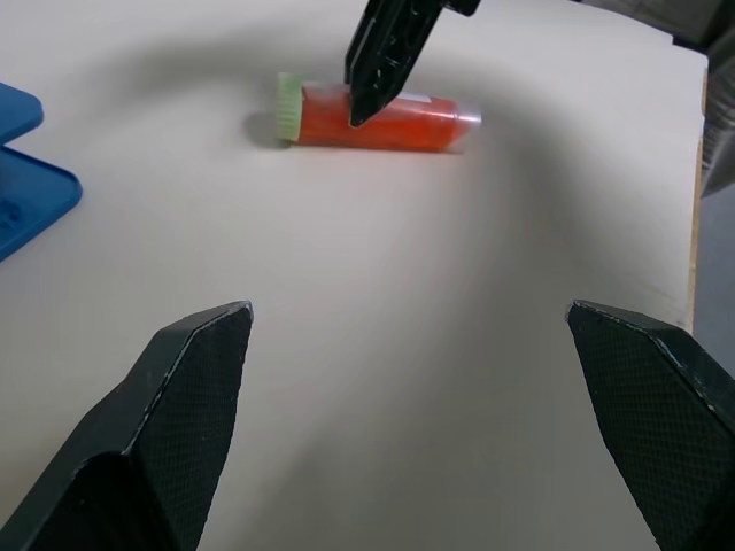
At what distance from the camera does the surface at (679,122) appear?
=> Approx. 36.2 cm
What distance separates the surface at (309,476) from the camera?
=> Approx. 13.2 cm
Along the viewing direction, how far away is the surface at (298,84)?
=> Approx. 24.4 cm
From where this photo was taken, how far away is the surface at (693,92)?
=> Approx. 41.1 cm
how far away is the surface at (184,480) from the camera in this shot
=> Approx. 6.6 cm
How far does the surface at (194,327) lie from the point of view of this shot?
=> Approx. 7.5 cm
